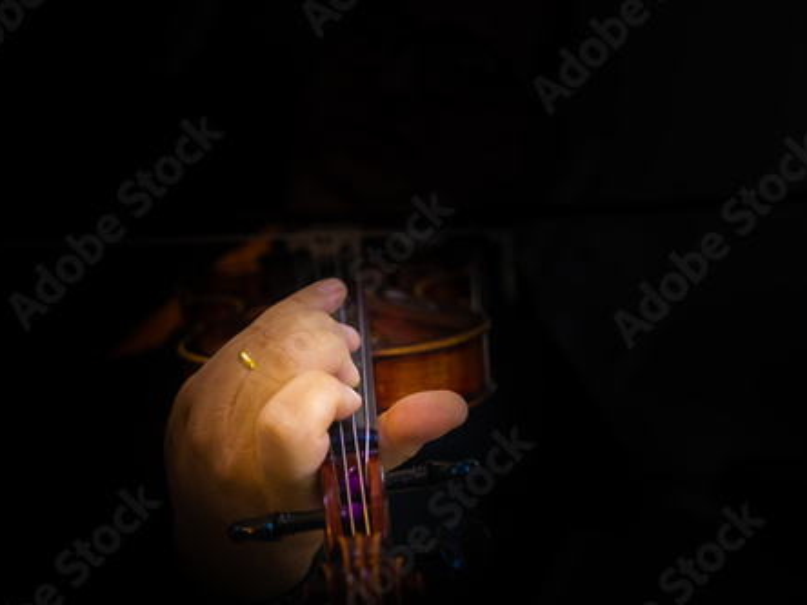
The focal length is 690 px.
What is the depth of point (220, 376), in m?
0.254
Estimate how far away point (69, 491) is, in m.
0.335
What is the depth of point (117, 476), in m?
0.322
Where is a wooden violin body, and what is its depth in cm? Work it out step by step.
Pixel: (393, 346)
Edges: (189, 335), (488, 353)
Span in pixels = sqrt((488 - 189)^2 + (353 - 335)^2) = 300 px
True span ≈ 16.0 cm
Depth = focal length * true span / span in pixels = 690 * 16.0 / 300 = 36.8 cm
